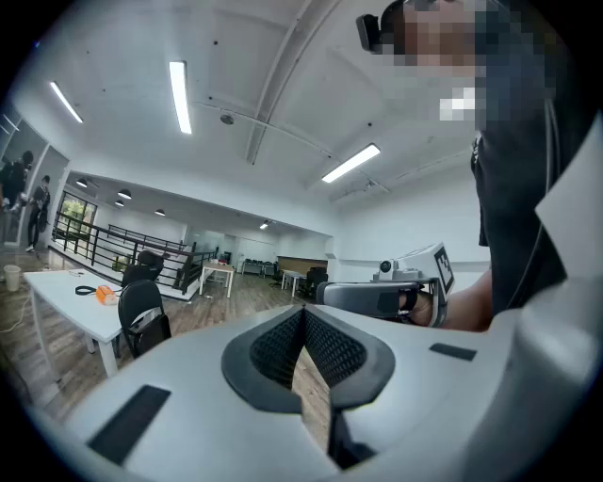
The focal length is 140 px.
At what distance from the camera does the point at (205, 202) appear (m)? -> 2.788 m.
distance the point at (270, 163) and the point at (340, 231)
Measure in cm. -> 264.4 cm.
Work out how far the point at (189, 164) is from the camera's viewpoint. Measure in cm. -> 257.0 cm.
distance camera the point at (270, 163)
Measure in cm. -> 320.7 cm.
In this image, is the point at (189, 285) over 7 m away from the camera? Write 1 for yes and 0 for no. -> 0
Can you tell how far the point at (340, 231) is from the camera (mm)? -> 4034 mm.
